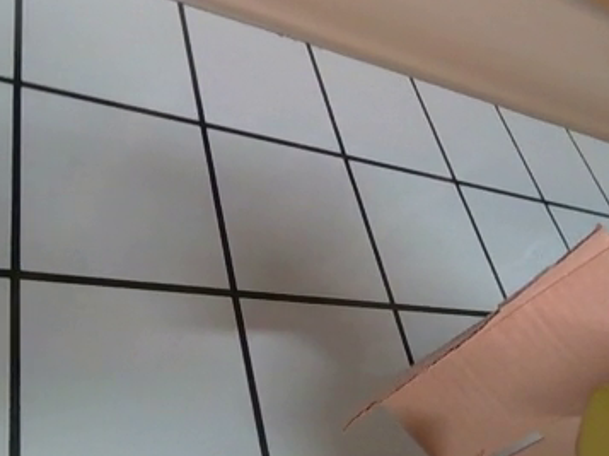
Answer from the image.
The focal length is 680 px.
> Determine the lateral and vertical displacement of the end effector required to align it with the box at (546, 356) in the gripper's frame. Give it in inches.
Right by 3.7 inches; down by 2.8 inches.
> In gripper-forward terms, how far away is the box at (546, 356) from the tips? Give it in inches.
3.6 inches.
